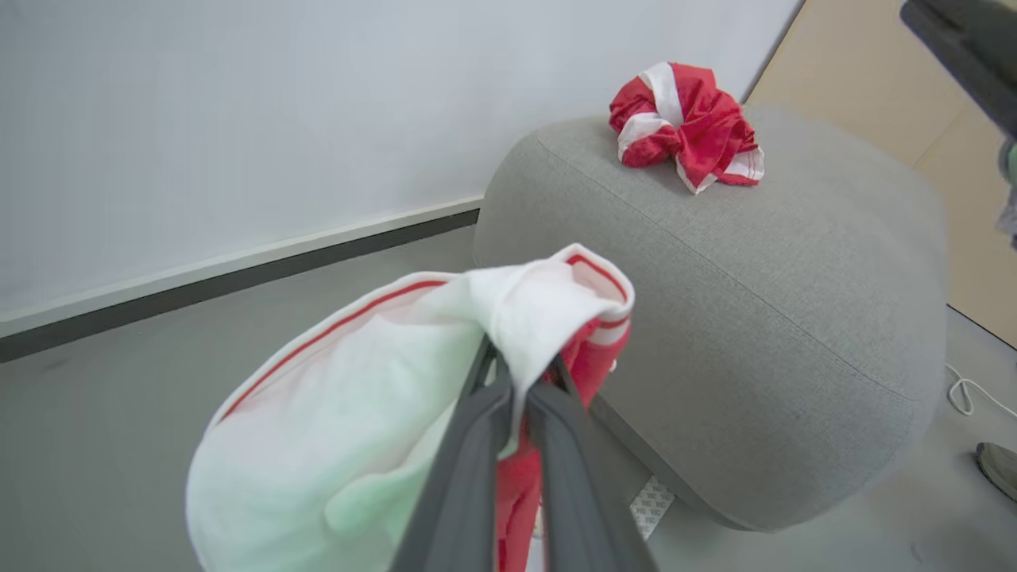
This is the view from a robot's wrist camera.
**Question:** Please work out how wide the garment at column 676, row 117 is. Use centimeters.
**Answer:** ~13.1 cm

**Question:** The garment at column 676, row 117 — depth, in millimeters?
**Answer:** ~423 mm

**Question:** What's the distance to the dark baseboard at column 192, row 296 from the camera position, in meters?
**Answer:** ~0.548 m

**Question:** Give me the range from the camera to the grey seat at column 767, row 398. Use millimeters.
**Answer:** ~355 mm

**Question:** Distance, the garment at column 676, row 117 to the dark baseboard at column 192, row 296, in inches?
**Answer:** ~27.1 in

